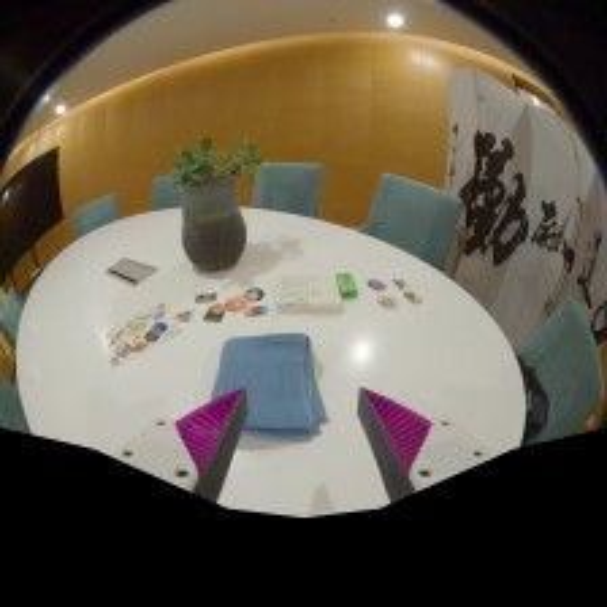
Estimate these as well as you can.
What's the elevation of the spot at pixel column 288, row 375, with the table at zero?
about 3.4 centimetres
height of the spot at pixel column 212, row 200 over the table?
about 22.5 centimetres
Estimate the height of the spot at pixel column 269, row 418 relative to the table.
about 2.8 centimetres
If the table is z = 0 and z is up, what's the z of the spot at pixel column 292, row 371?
about 3.6 centimetres
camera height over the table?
about 36.5 centimetres
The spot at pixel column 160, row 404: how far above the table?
about 0.0 centimetres
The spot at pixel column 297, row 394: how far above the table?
about 2.8 centimetres
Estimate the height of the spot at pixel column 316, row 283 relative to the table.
about 2.8 centimetres
